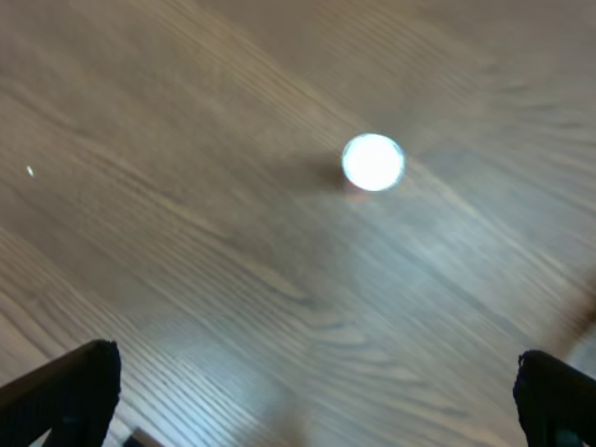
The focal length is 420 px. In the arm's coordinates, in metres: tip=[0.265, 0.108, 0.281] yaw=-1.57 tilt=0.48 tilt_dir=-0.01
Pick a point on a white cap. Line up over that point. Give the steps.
White cap: pixel (372, 153)
Where the gripper would land: (314, 262)
Error right in the image ~ 0.036 m
Error up in the image ~ 0.078 m
Image right, in the arm's axes = (cos(yaw), sin(yaw)) = (cos(-1.57), sin(-1.57)) = (0.001, -1.000)
Image up, in the arm's axes = (-sin(yaw), cos(yaw)) = (1.000, 0.001)
Move = error right * image right + error up * image up = 0.036 * (0.001, -1.000) + 0.078 * (1.000, 0.001) = (0.078, -0.036) m
Goal = tip + move = (0.265, 0.108) + (0.078, -0.036) = (0.343, 0.072) m
Length of the move = sqrt(0.078**2 + (-0.036)**2) = 0.086 m
Lined up already (within 0.02 m)? 0.086 >= 0.02, so no
